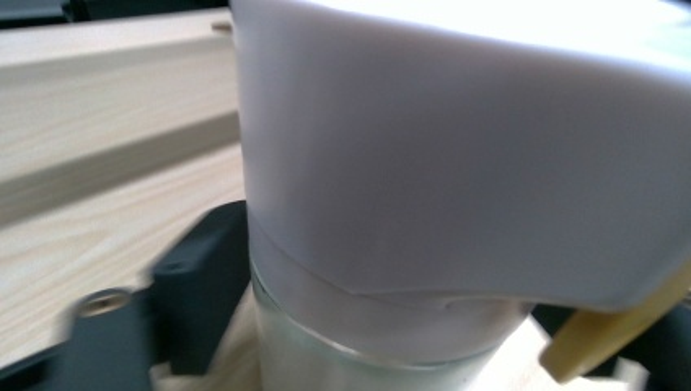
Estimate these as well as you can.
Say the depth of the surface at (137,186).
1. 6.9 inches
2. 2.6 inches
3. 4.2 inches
1.
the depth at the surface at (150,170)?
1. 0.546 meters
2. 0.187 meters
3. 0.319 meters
2.
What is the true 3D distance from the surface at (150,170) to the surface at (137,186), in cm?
1.4 centimeters
